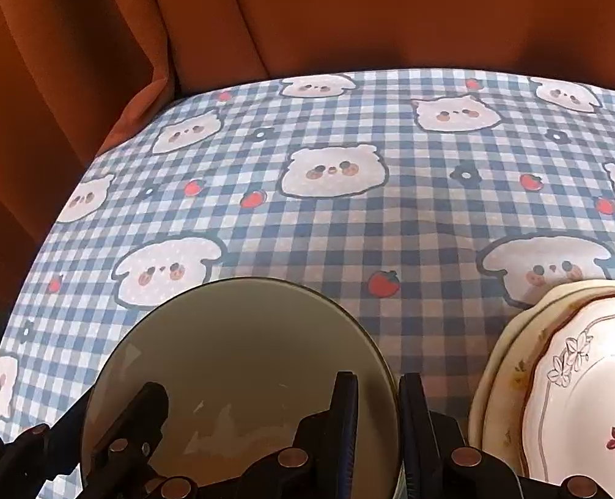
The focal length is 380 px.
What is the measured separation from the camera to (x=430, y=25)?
0.41 metres

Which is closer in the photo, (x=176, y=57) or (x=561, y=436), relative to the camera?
(x=561, y=436)

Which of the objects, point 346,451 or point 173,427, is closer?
point 346,451

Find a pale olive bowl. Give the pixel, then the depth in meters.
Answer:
[236,353], 0.139 meters

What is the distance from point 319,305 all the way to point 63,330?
314 mm

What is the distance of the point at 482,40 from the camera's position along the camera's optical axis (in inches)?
15.99

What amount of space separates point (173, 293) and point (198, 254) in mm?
41

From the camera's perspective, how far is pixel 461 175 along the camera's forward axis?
0.32 meters

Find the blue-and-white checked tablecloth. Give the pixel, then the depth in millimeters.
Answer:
(409,212), 305 millimeters

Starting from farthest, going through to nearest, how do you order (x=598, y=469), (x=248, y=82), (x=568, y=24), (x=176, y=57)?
1. (x=248, y=82)
2. (x=176, y=57)
3. (x=568, y=24)
4. (x=598, y=469)

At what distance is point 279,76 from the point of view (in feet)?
1.66

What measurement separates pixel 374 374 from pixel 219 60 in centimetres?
49.9

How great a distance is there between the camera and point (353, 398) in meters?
0.09

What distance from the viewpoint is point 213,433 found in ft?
0.46

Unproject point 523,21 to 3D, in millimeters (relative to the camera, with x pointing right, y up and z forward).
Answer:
(260, 310, 366)

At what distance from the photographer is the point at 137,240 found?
35.7cm

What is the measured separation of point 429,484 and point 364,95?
445 mm

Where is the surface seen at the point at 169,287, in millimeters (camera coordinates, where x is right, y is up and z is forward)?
(-120, -30, 310)

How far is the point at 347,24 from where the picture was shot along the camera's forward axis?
0.42 m
